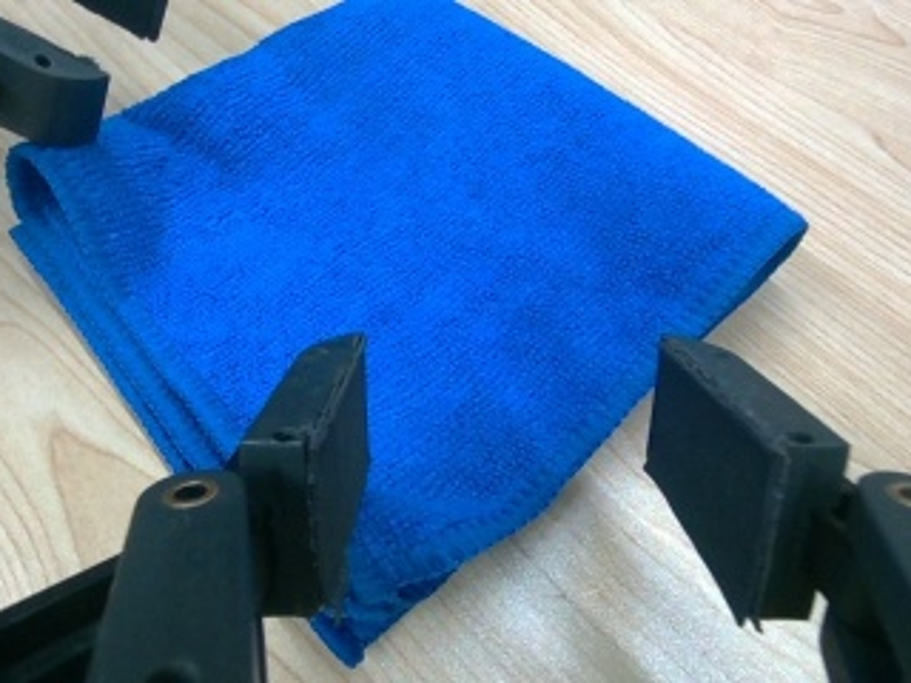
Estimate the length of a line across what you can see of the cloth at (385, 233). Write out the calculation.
True size ≈ 14.6 cm
Opposite edges: (153, 438), (574, 68)
Size in the image = √((574 - 153)² + (438 - 68)²) = 560 px
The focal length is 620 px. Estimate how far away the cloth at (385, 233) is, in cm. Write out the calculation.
Depth = focal length · true size / size in the image = 620 · 14.6 / 560 = 16.2 cm
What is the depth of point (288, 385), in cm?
8.1
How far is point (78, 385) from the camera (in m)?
0.15
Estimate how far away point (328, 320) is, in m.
0.14
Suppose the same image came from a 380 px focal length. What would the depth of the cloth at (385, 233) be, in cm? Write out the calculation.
Depth = focal length · true size / size in the image = 380 · 14.6 / 560 = 9.9 cm
